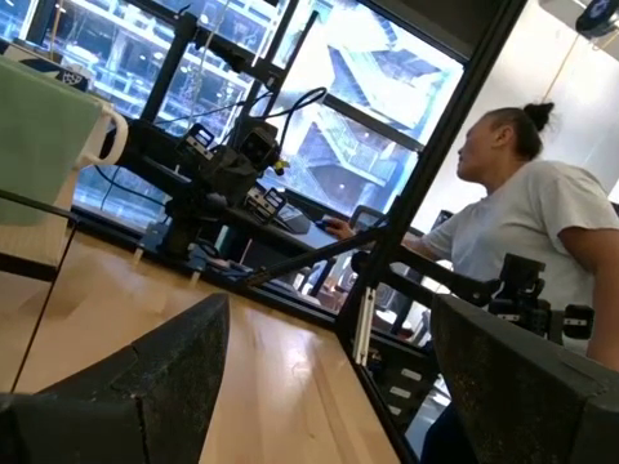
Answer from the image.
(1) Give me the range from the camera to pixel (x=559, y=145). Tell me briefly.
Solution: The camera is 3.16m from pixel (x=559, y=145).
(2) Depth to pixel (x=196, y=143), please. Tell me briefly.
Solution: Roughly 0.64m from the viewpoint.
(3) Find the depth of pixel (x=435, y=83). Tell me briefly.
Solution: Roughly 3.49m from the viewpoint.
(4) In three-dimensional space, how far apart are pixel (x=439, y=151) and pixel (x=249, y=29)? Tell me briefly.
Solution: Roughly 3.04m.
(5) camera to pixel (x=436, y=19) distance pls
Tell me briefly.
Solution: Roughly 3.24m from the viewpoint.
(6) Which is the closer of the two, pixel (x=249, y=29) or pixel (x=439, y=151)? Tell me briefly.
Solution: It's pixel (x=439, y=151).
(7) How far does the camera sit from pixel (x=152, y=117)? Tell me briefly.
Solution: Maybe 1.32m.
